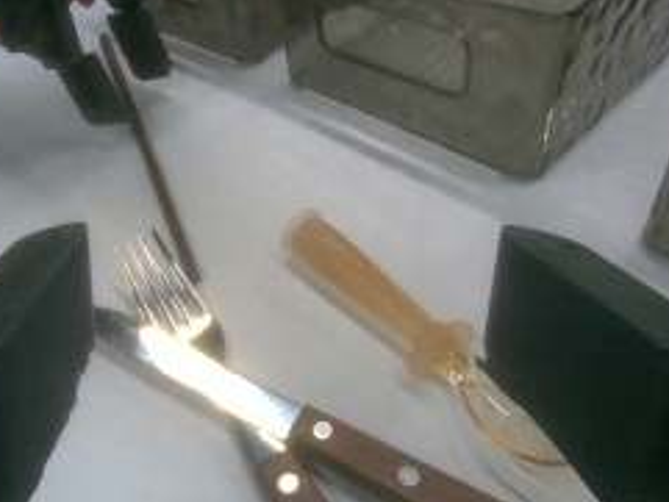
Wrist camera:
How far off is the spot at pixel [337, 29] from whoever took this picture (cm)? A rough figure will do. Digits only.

29

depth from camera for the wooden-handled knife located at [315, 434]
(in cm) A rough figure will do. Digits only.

19

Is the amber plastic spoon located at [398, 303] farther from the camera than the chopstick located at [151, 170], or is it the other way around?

chopstick

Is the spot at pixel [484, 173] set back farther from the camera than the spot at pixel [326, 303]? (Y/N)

Y

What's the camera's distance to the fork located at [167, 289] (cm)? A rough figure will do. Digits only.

24

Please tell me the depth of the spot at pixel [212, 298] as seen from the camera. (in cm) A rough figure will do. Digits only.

24

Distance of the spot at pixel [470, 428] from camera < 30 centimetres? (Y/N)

Y

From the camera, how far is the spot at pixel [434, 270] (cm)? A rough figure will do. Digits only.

24

